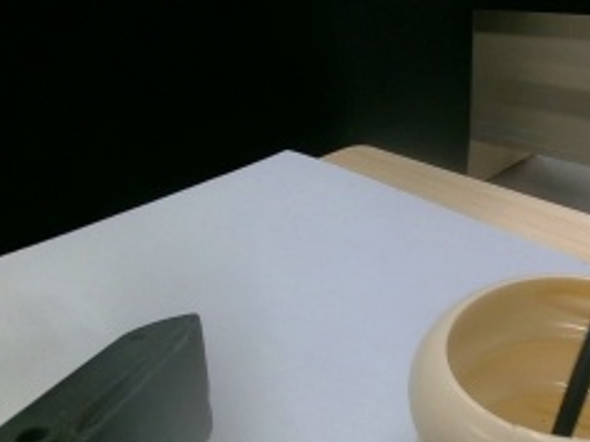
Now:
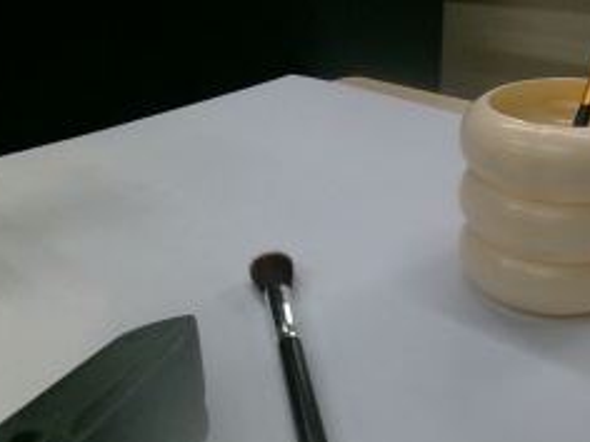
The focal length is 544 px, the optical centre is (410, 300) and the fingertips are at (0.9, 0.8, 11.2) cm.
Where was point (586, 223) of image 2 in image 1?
out of view
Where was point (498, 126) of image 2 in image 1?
[455, 402]
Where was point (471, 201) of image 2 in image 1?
out of view
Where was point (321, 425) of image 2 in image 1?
out of view
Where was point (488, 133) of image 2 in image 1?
[442, 407]
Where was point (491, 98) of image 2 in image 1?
[453, 330]
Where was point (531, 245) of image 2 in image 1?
out of view
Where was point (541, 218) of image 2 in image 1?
out of view
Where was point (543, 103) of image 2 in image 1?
[540, 306]
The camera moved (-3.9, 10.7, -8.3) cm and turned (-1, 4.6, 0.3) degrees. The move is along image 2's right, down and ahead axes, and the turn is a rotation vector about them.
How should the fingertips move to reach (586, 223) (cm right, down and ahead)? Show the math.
Match in image 1: out of view, so can't triangulate
Depth by eye ≈ 24.5 cm
Right of the camera = (x − centre x) × depth ÷ focal length = (586 − 410) × 24.5 ÷ 544 = 7.9 cm
Down from the camera = (y − centre y) × depth ÷ focal length = (223 − 300) × 24.5 ÷ 544 = -3.5 cm
Offset = (right, down, depth) − fingertips = (7.9, -3.5, 24.5) − (0.9, 0.8, 11.2) = (7.0, -4.3, 13.3) cm
Between the fingers? no
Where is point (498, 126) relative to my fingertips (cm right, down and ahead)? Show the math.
Match in image 1: (455, 402)
Lens distortion: small
With the camera's turn undone = (455, 402) rotated by (1, -4.6, -0.3) degrees = (412, 392)
Disparity in y = 392 − 126 = 266 px
Pixels from centre = 392 − 300 = 92 px
Depth = (focal length × move down − pixels from centre × move ahead) ÷ disparity = (544 × 10.7 − 92 × (-8.3)) ÷ 266 = (5820.8 − (-763.6)) ÷ 266 = 6584.4 ÷ 266 = 24.8 cm
Right of the camera = (x − centre x) × depth ÷ focal length = (498 − 410) × 24.8 ÷ 544 = 4.0 cm
Down from the camera = (y − centre y) × depth ÷ focal length = (126 − 300) × 24.8 ÷ 544 = -7.9 cm
Offset = (right, down, depth) − fingertips = (4.0, -7.9, 24.8) − (0.9, 0.8, 11.2) = (3.1, -8.7, 13.6) cm
Between the fingers? no
